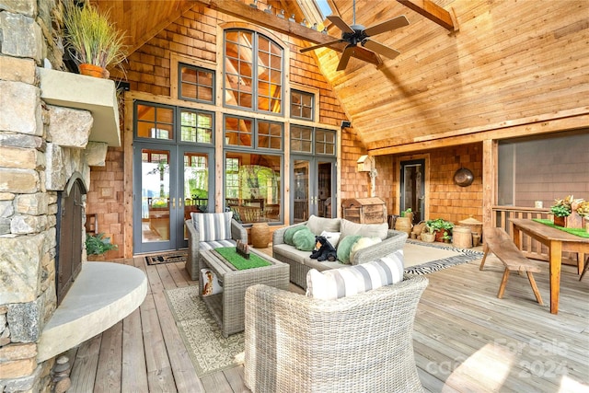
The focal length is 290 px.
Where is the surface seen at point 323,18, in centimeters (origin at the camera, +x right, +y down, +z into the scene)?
(71, -437, 701)

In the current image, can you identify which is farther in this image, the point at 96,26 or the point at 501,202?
the point at 501,202

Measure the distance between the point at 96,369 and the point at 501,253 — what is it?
4.14 metres

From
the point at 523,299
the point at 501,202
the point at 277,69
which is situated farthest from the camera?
the point at 277,69

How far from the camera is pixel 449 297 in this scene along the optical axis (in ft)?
10.9

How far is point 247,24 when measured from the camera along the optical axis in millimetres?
6363

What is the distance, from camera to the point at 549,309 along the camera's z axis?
296cm

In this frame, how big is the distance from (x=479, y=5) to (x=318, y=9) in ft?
12.4

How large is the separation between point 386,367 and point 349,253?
5.57ft

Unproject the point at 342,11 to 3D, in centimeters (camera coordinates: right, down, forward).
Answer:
(105, -403, 620)

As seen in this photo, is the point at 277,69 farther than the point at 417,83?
Yes

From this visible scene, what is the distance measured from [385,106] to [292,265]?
485cm

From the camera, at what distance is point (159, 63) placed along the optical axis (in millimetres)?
5422

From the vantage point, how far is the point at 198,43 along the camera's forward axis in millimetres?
5809

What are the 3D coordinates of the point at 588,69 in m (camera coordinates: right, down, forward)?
(4.19, -1.81, 4.06)

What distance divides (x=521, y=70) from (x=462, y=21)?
4.05 feet

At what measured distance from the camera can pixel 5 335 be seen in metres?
1.54

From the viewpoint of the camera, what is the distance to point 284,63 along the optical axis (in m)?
6.98

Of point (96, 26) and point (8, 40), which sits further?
point (96, 26)

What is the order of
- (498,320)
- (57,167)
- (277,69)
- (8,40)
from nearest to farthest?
(8,40)
(57,167)
(498,320)
(277,69)

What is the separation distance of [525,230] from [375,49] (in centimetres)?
333

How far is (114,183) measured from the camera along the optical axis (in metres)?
5.08

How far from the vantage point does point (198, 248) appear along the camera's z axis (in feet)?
13.2
